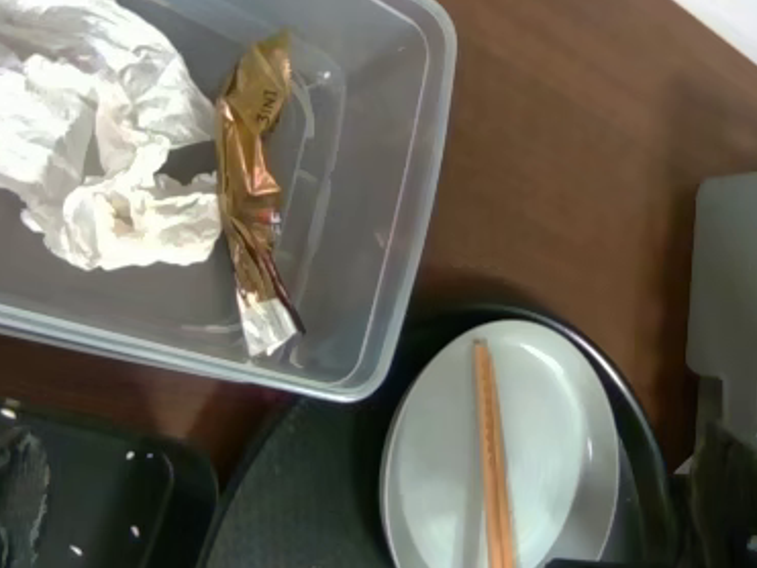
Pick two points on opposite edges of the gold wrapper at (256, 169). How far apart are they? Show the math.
True size ≈ 15.0 cm
Opposite edges: (251, 49), (265, 351)
Apparent size = √((265 - 251)² + (351 - 49)²) = 302 px
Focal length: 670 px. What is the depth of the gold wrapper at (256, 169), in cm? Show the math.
Depth = focal length × true size / apparent size = 670 × 15.0 / 302 = 33.3 cm
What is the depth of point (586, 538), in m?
0.437
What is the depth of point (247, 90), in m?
0.329
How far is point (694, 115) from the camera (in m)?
0.591
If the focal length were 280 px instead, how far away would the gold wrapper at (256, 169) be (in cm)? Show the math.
Depth = focal length × true size / apparent size = 280 × 15.0 / 302 = 13.9 cm
